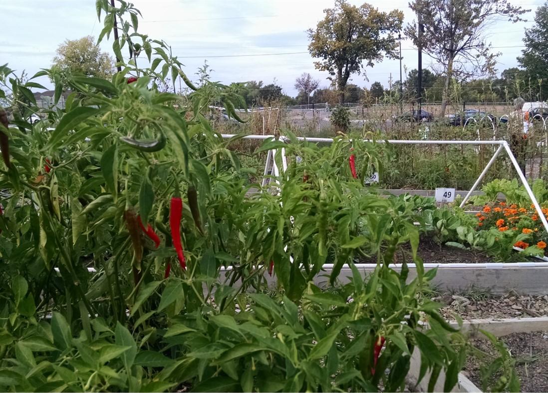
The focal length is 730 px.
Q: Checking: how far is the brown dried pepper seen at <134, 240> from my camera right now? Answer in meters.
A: approximately 1.26 m
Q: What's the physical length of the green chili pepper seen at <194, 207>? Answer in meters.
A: approximately 0.09 m
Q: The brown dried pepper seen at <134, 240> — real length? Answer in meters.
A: approximately 0.13 m
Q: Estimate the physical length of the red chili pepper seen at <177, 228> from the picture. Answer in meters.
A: approximately 0.13 m
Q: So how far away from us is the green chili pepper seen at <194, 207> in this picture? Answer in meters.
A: approximately 1.26 m
